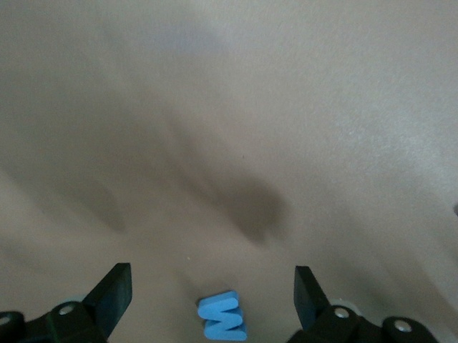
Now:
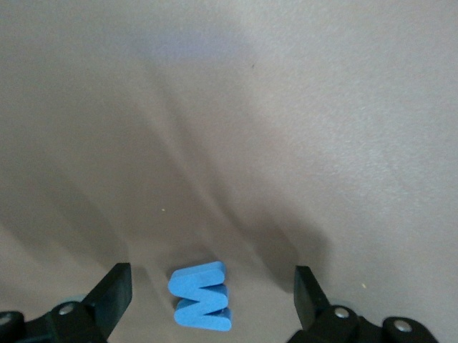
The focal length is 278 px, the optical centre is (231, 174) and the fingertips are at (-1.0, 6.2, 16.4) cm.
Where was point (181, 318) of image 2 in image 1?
[209, 334]
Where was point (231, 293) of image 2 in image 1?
[244, 313]
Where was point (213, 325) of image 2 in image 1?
[233, 337]
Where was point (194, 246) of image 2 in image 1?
[213, 280]
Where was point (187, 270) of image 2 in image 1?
[210, 299]
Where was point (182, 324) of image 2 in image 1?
[211, 339]
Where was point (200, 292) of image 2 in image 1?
[221, 315]
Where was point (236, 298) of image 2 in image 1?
[249, 316]
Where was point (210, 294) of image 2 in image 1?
[228, 315]
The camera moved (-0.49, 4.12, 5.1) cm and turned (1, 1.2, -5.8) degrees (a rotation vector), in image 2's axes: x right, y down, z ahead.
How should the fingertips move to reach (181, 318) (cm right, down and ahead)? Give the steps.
In image 1: (209, 334)
Lens distortion: small
With the camera's turn undone = (209, 334) rotated by (-1, -1.2, 5.8) degrees = (186, 338)
Parallax in y = 338 - 318 = 20 px
Pixels from centre = 338 - 174 = 164 px
Depth = (focal length * move down - pixels from centre * move ahead) / parallax = (278 * 4.12 - 164 * 5.1) / 20 = (1145.36 - 836.4) / 20 = 308.96 / 20 = 15.4 cm
Right of the camera = (x - centre x) * depth / focal length = (181 - 231) * 15.4 / 278 = -2.8 cm
Down from the camera = (y - centre y) * depth / focal length = (318 - 174) * 15.4 / 278 = 8.0 cm
From the fingertips = (right, down, depth) - fingertips = (-2.8, 8.0, 15.4) - (-1.0, 6.2, 16.4) = (-1.8, 1.8, -1.0) cm
If I closed now, would that point be between the fingertips? no
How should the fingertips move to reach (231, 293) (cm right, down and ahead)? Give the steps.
In image 1: (244, 313)
Lens distortion: small
With the camera's turn undone = (244, 313) rotated by (-1, -1.2, 5.8) degrees = (224, 319)
Parallax in y = 319 - 293 = 26 px
Pixels from centre = 319 - 174 = 145 px
Depth = (focal length * move down - pixels from centre * move ahead) / parallax = (278 * 4.12 - 145 * 5.1) / 26 = (1145.36 - 739.5) / 26 = 405.86 / 26 = 15.6 cm
Right of the camera = (x - centre x) * depth / focal length = (231 - 231) * 15.6 / 278 = 0.0 cm
Down from the camera = (y - centre y) * depth / focal length = (293 - 174) * 15.6 / 278 = 6.7 cm
From the fingertips = (right, down, depth) - fingertips = (0.0, 6.7, 15.6) - (-1.0, 6.2, 16.4) = (1.0, 0.5, -0.8) cm
If I closed now, would that point be between the fingertips? yes
